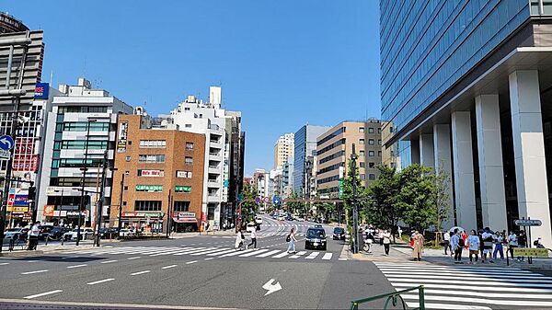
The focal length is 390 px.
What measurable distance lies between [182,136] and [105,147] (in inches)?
526

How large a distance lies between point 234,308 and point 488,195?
3032cm

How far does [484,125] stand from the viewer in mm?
33344

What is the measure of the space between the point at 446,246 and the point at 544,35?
50.0 ft

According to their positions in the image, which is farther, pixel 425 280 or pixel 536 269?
pixel 536 269

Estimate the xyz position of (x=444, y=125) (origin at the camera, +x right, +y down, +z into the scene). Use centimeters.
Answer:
(1964, -343, 4491)

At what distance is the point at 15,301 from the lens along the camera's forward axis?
8578 mm

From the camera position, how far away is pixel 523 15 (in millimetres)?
25703

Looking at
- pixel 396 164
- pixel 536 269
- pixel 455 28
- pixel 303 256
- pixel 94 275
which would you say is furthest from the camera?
pixel 396 164

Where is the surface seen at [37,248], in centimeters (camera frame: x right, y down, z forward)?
(-1592, 626, 2573)

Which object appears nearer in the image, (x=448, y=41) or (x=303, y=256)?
(x=303, y=256)

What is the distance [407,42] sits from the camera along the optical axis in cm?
5147

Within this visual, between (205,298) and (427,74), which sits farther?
(427,74)

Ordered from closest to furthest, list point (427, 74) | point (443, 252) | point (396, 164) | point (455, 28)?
1. point (443, 252)
2. point (455, 28)
3. point (427, 74)
4. point (396, 164)

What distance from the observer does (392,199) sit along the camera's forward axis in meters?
35.0

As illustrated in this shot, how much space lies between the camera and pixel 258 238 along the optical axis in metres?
46.3

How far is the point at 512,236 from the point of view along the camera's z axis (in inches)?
855

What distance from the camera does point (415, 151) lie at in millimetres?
54875

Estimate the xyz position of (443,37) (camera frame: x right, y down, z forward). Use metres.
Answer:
(16.95, -11.89, 38.97)

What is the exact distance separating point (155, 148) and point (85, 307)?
60.1 m

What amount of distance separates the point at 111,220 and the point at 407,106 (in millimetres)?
49278

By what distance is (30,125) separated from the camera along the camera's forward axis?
215ft

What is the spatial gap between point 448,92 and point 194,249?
27.8 meters
